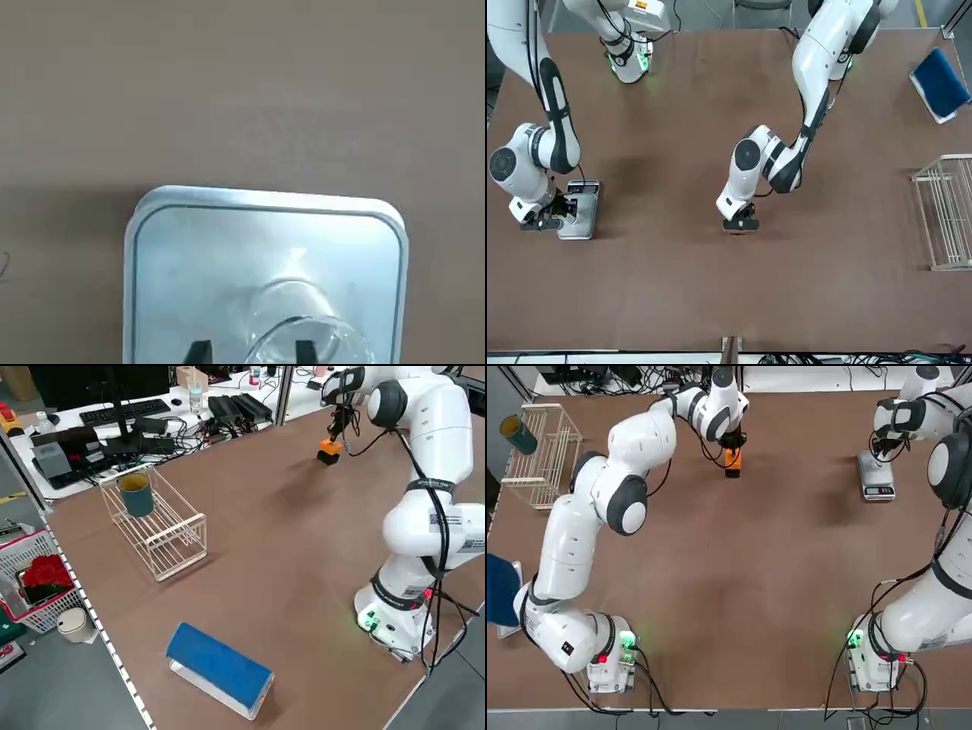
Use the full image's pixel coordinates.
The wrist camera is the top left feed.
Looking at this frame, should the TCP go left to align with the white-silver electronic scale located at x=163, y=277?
yes

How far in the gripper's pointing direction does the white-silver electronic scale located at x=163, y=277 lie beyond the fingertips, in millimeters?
46 mm

